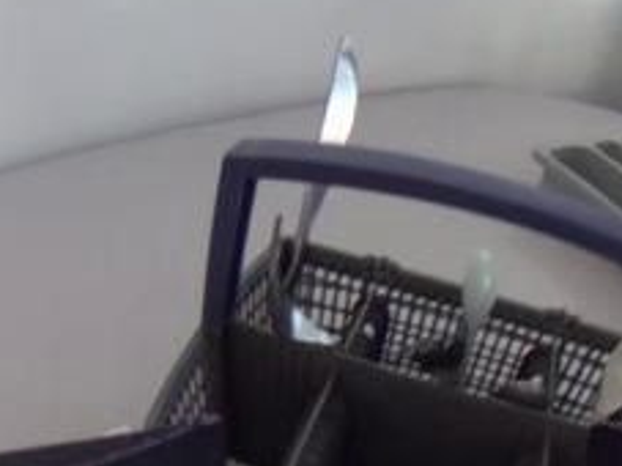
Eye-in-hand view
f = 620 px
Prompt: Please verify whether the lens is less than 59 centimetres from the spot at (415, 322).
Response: yes

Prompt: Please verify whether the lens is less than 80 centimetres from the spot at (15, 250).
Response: yes

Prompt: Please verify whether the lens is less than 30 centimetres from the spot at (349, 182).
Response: yes

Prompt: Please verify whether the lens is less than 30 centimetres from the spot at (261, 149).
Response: yes

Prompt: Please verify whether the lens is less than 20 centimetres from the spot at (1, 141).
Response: no

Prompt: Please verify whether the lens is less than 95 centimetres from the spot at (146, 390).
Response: yes

